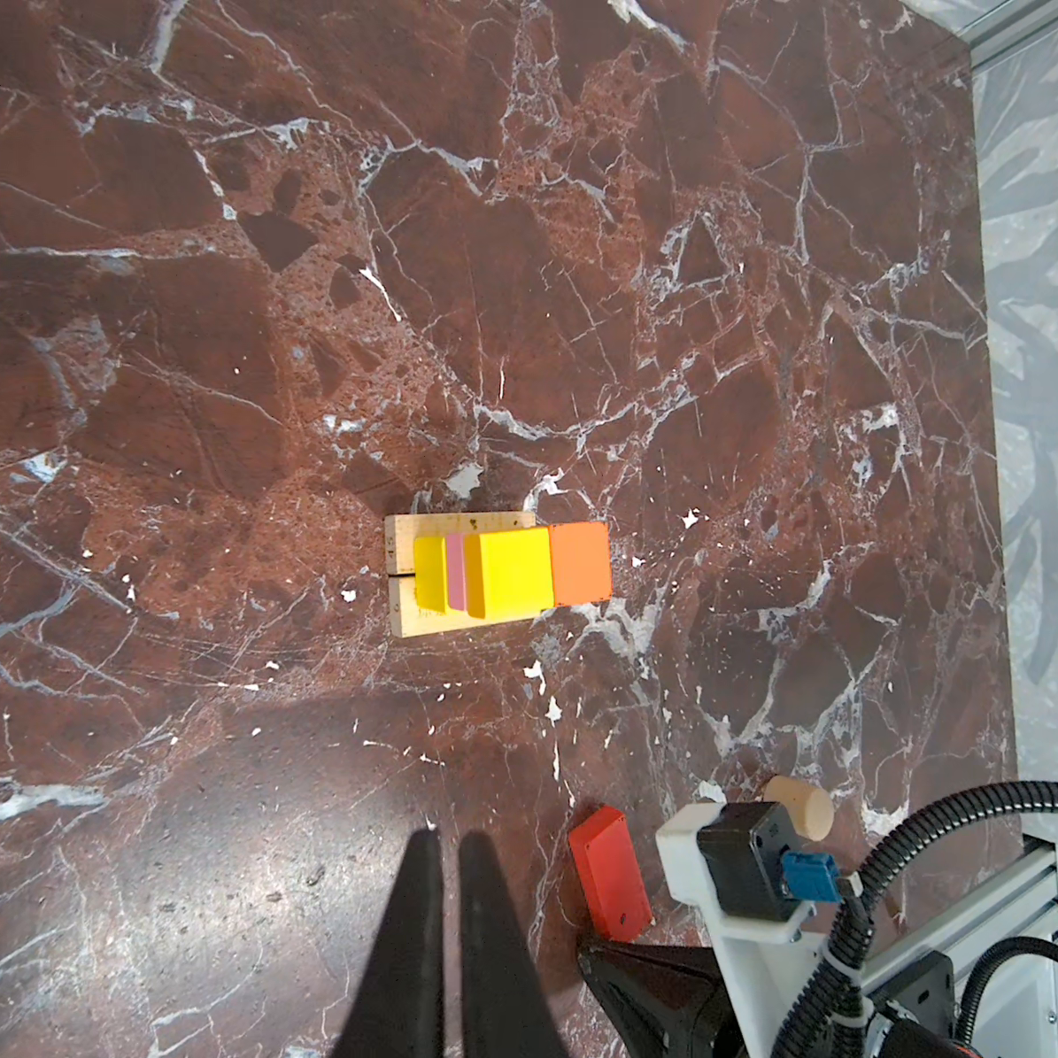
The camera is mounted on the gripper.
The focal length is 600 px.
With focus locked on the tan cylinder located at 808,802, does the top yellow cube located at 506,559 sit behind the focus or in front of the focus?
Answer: in front of the focus
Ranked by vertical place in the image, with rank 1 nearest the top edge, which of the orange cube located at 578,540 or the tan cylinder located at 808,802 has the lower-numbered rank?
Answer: the orange cube
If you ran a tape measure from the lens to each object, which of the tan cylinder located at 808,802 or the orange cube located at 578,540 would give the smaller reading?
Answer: the orange cube
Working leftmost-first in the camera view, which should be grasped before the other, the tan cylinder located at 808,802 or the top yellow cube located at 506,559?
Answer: the top yellow cube
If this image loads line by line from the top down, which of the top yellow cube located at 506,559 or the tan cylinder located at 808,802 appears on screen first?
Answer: the top yellow cube
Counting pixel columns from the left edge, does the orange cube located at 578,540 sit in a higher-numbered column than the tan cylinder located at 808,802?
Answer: no
